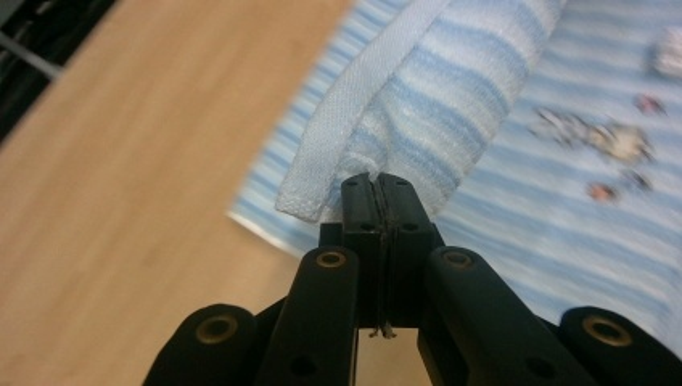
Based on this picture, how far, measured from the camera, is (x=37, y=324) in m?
0.280

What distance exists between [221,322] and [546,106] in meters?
0.235

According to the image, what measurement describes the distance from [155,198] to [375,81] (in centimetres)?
22.3

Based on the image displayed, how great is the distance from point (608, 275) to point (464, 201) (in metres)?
0.083

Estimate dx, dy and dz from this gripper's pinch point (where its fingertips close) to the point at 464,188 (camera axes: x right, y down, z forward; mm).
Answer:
(68, -10, 107)

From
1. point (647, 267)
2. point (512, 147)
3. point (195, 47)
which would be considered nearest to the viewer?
point (647, 267)

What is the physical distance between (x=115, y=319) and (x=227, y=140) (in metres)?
0.161

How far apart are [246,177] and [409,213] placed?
0.661 feet

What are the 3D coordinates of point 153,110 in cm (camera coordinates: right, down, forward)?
(-17.5, -7.7, 32.3)

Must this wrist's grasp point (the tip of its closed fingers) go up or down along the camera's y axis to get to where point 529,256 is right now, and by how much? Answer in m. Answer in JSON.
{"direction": "down", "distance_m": 0.028}

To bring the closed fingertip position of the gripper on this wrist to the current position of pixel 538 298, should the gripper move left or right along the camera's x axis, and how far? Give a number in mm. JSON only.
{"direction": "right", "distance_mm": 98}

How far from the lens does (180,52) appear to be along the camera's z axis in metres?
0.339

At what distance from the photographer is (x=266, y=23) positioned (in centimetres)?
31.9

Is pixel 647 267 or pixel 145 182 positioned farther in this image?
pixel 145 182

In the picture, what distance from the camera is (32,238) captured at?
31.2 centimetres

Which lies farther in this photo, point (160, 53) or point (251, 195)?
point (160, 53)

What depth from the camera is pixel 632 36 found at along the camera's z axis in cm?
22.1

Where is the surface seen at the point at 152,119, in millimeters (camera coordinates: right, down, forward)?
(-174, -68, 319)

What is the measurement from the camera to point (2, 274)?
308mm

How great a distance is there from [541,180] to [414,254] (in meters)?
0.164

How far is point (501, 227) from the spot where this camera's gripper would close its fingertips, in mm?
127

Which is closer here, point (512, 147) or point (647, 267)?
point (647, 267)

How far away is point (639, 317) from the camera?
0.175 meters

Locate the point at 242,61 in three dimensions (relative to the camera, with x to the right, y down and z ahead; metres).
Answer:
(-0.089, -0.118, 0.312)

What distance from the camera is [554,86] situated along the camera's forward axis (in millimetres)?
225

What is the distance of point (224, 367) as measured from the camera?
0.051 metres

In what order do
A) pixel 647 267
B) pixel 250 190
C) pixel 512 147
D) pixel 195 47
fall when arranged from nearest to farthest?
pixel 647 267
pixel 512 147
pixel 250 190
pixel 195 47
